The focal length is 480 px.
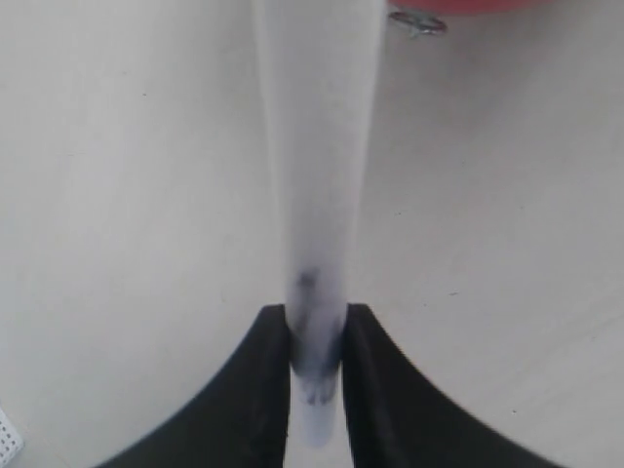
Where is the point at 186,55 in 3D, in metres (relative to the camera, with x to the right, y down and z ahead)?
(-0.066, -0.084, 0.258)

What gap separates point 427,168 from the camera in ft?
0.764

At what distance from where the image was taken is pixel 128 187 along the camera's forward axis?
0.317 m

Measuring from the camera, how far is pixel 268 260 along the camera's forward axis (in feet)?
0.971

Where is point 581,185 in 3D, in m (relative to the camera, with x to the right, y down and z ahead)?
(0.117, -0.012, 0.210)

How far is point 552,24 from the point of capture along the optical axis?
0.189 metres

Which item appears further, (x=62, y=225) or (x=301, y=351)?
(x=62, y=225)

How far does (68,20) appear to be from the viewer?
279mm

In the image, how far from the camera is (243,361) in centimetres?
8.8

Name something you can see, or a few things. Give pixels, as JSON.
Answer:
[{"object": "small metal ring", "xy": [418, 21]}]

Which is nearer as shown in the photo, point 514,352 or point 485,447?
point 485,447

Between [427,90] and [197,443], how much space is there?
18.9cm

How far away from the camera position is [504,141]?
21.4cm

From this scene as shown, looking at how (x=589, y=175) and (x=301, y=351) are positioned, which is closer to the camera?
(x=301, y=351)

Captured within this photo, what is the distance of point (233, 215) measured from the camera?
29.2cm

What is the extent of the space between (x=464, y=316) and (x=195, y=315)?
18.6 cm

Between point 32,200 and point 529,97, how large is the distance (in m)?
0.340

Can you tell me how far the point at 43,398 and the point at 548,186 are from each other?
493 mm
